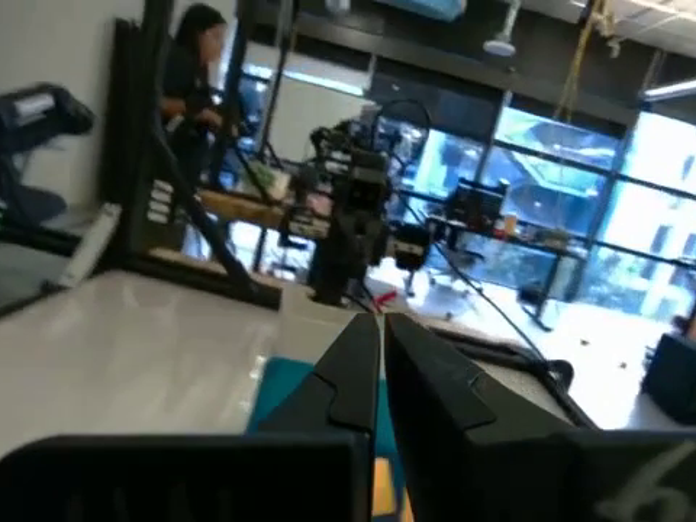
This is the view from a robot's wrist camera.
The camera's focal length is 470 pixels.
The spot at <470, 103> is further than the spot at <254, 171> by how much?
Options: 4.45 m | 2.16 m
2.16 m

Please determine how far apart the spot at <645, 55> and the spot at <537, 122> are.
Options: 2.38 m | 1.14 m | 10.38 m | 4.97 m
1.14 m

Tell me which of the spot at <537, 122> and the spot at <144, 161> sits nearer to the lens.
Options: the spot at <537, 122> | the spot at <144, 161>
the spot at <144, 161>

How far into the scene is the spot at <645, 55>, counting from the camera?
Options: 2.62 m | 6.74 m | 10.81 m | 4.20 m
4.20 m

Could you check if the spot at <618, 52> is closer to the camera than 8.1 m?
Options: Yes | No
Yes

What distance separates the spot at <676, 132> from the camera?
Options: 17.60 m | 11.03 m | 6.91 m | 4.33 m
4.33 m

